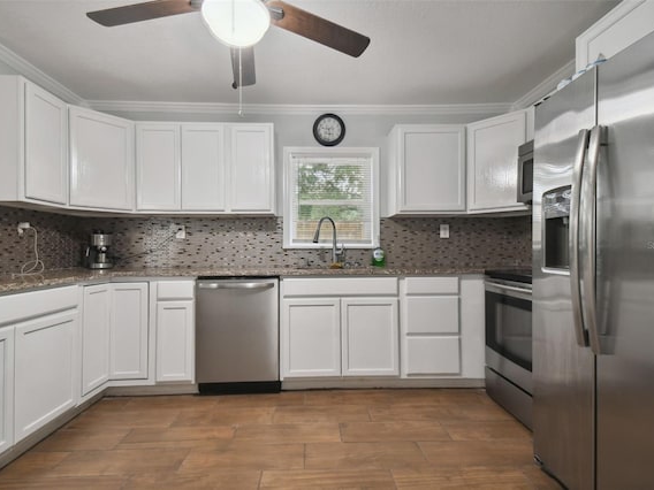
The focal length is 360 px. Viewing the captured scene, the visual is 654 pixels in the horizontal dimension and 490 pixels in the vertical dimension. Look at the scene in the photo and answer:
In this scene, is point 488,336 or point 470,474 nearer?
point 470,474

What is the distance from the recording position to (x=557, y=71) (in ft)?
9.06

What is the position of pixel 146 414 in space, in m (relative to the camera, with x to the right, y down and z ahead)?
(-1.20, 1.13, 2.39)

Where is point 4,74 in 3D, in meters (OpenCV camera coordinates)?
(-2.19, -1.16, 2.41)

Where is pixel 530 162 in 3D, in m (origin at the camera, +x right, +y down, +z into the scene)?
(1.36, -0.55, 2.45)

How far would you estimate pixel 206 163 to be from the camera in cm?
301

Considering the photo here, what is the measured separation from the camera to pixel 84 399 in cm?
234

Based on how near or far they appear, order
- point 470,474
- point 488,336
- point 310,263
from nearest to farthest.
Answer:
1. point 470,474
2. point 488,336
3. point 310,263

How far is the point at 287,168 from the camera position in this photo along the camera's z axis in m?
3.38

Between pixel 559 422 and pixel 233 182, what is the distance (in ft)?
8.64

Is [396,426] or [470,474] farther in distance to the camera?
[396,426]

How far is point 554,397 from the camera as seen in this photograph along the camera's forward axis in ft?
5.12

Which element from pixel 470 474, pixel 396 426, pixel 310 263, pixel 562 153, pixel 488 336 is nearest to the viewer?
pixel 562 153

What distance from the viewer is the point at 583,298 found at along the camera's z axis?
1.30 meters

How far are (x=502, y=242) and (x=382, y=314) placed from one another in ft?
4.86

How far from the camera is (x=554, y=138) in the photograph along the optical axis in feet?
5.03

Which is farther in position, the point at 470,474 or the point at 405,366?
the point at 405,366

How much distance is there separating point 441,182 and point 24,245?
3269mm

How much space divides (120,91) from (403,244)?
2.83 meters

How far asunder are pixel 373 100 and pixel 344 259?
1462mm

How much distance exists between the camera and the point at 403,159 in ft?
10.2

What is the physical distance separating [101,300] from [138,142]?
132 cm

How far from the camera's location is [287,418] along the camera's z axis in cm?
234
